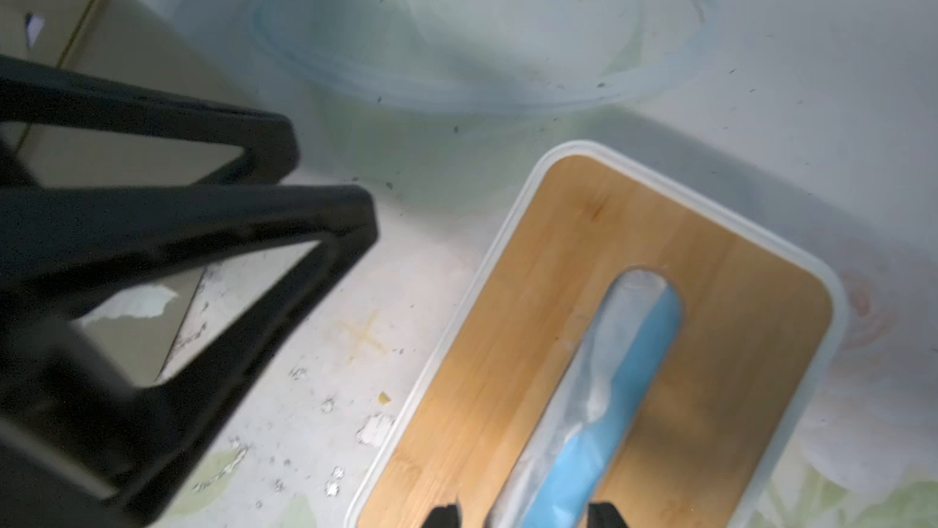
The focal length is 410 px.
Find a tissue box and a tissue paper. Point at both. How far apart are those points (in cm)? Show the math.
Tissue box: at (551, 304), depth ≈ 15.4 cm
Tissue paper: at (602, 415), depth ≈ 14.6 cm
Gap in the image plane ≈ 4.1 cm
Depth gap = 15.4 - 14.6 = 0.8 cm
Total distance = √(gap in the image plane² + depth gap²) = √(4.1² + 0.8²) = 4.2 cm
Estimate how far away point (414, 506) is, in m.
0.15
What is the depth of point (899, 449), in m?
0.19
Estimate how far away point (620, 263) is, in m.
0.15
